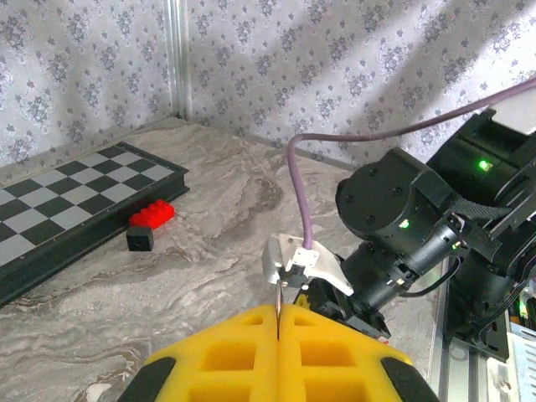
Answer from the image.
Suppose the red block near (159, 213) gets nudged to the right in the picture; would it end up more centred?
yes

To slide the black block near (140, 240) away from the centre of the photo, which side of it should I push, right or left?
right

